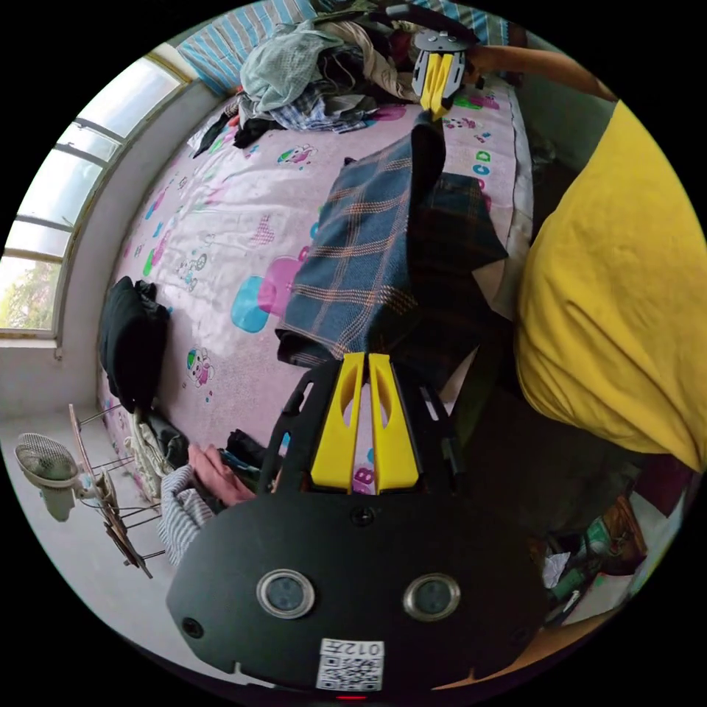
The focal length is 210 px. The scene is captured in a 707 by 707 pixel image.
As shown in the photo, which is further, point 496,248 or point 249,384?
point 249,384

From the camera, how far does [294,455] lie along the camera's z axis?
0.07 meters

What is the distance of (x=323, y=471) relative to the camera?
64mm

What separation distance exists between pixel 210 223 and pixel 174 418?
2.240ft

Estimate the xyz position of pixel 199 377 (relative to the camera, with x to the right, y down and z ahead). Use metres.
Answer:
(-0.456, 0.055, 0.497)

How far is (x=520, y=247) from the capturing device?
0.22 m

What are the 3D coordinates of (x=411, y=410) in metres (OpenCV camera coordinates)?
(0.023, 0.022, 0.085)

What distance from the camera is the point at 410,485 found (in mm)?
61

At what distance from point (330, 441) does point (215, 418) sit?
58.5 centimetres

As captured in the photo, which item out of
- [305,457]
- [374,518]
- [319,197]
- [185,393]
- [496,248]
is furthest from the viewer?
[185,393]

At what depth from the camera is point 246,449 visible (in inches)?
16.96

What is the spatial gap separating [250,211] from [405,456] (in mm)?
659

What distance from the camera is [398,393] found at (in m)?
0.09

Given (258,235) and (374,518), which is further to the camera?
(258,235)

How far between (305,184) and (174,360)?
0.67 m

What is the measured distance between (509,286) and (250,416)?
577mm

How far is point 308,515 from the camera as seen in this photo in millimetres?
46

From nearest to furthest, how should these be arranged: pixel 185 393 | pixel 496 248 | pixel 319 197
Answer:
1. pixel 496 248
2. pixel 319 197
3. pixel 185 393

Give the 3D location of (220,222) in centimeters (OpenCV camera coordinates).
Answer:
(-42.2, -42.2, 47.5)

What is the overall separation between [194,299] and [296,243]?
37.6 centimetres

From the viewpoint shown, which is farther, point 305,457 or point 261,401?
point 261,401

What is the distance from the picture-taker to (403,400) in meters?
0.09

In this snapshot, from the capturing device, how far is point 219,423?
48.6 centimetres
